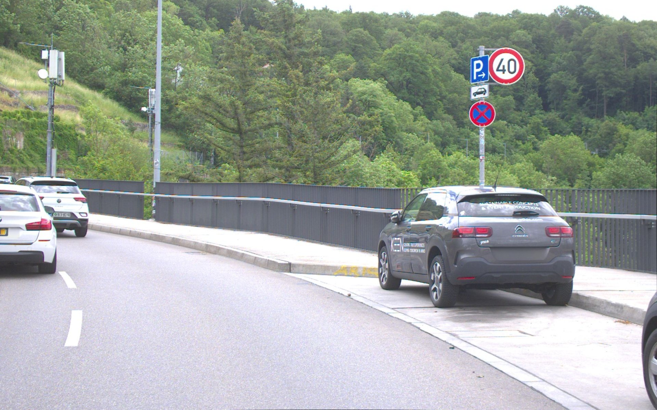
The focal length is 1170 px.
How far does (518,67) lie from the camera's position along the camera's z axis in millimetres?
18753

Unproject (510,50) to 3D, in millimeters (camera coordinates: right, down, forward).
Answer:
(2952, -2390, 18783)

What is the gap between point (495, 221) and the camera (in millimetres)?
13897

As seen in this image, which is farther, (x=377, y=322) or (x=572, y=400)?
(x=377, y=322)

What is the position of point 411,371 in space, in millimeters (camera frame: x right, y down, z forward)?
(692, 1376, 9476)

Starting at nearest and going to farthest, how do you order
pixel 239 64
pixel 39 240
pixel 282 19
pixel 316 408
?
pixel 316 408, pixel 39 240, pixel 282 19, pixel 239 64

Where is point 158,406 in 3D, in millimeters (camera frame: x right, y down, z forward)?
(-1134, 1386, 7946)

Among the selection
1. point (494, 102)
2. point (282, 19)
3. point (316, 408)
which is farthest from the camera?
point (282, 19)

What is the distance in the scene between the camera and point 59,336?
11585mm

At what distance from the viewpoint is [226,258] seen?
23.5m

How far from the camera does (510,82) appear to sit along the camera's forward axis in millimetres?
18760

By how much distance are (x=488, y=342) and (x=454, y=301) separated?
9.45 ft

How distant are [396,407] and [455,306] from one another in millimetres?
6217

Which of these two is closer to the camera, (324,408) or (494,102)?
(324,408)

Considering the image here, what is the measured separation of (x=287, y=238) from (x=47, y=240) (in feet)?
35.1

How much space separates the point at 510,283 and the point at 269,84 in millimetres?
39855

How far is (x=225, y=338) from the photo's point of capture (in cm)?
1139

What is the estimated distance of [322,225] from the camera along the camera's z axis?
27105 millimetres

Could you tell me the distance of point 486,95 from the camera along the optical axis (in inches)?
743

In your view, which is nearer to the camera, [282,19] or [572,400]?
[572,400]

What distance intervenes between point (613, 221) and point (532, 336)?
801 cm

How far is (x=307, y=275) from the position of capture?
19383 mm

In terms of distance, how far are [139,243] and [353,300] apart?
44.7 feet
